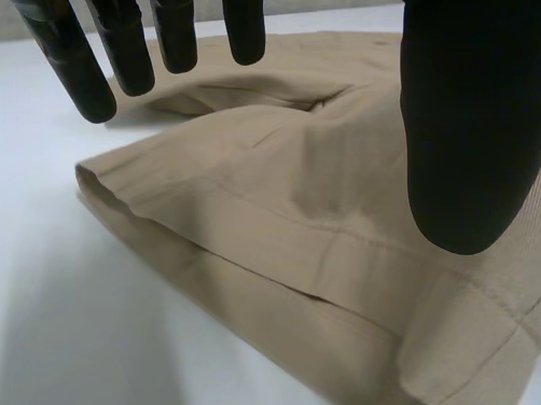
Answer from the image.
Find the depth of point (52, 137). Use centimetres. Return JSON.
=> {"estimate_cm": 44.3}
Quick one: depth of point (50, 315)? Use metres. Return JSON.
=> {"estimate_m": 0.278}
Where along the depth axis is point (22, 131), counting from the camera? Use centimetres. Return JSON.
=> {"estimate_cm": 44.6}
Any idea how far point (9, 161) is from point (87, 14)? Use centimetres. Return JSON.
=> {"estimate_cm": 32.7}
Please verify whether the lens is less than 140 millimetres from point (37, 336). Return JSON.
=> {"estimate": false}
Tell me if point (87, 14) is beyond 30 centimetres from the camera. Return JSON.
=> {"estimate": true}
